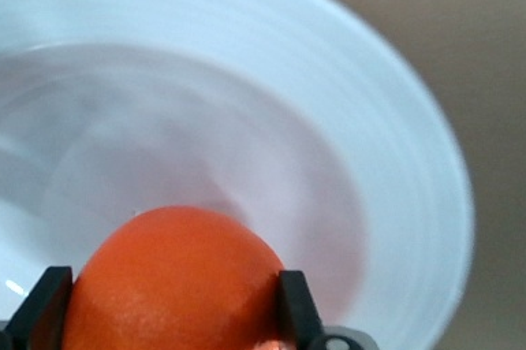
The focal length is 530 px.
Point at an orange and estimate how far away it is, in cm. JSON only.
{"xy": [174, 349], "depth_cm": 12.6}
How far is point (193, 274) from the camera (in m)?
0.14
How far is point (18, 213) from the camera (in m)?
0.19
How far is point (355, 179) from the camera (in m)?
0.17
